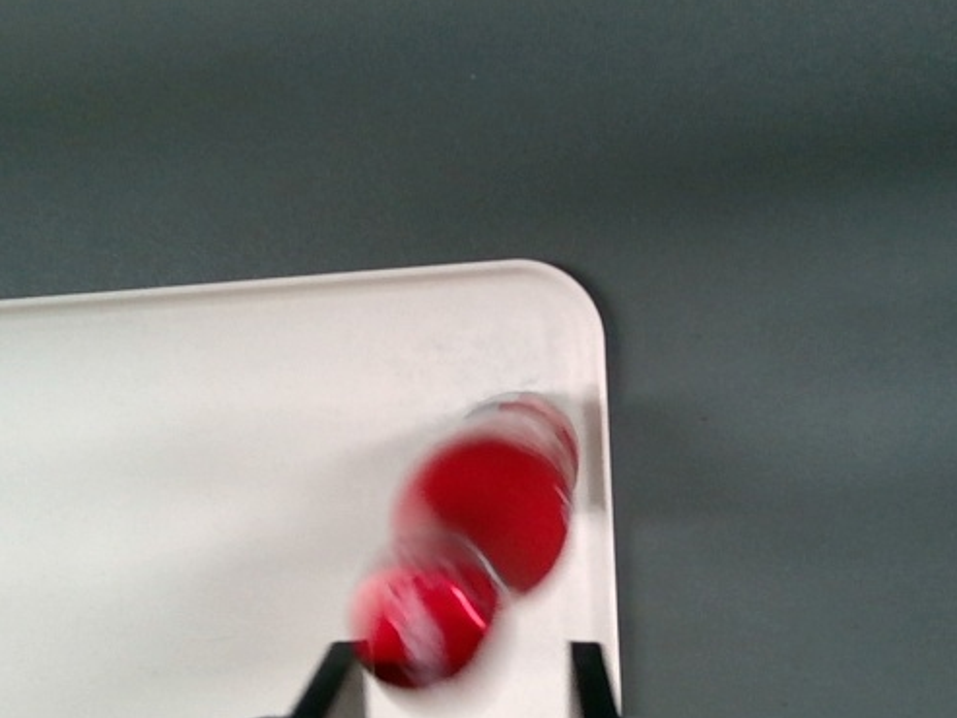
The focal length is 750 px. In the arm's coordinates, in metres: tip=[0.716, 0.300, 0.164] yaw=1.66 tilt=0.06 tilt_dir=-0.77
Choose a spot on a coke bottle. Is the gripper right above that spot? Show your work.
Coke bottle: pixel (464, 542)
Going straight down, the gripper lands at: (456, 676)
Gap right in the image ≈ 0.000 m
Gap up in the image ≈ 0.020 m
Image right, in the arm's axes = (cos(yaw), sin(yaw)) = (cos(1.66), sin(1.66)) = (-0.089, 0.996)
Image up, in the arm's axes = (-sin(yaw), cos(yaw)) = (-0.996, -0.089)
Move = gap right × image right + gap up × image up = 0.000 × (-0.089, 0.996) + 0.020 × (-0.996, -0.089) = (-0.020, -0.002) m
Target = tip + move = (0.716, 0.300) + (-0.020, -0.002) = (0.696, 0.298) m
Distance to move = √((-0.020)² + (-0.002)²) = 0.02010 m
Lined up (within 0.02 m)? 0.02010 ≥ 0.02, so no
